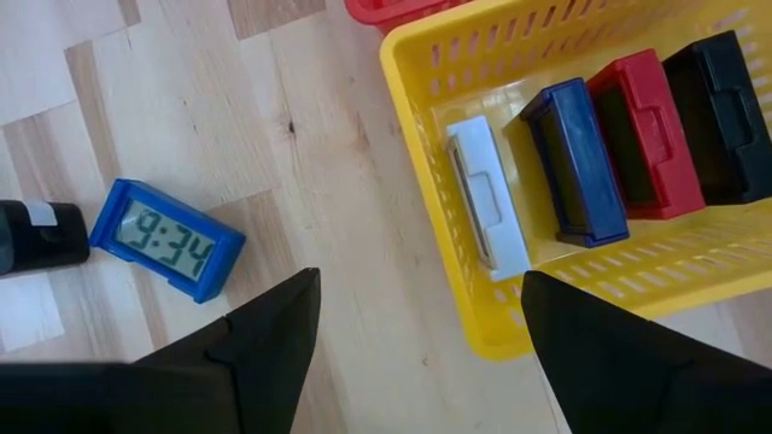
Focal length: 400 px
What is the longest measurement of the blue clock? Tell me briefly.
64 millimetres or so.
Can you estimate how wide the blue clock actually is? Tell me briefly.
I'd estimate 34 millimetres.
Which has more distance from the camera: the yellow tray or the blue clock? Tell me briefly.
I think the blue clock.
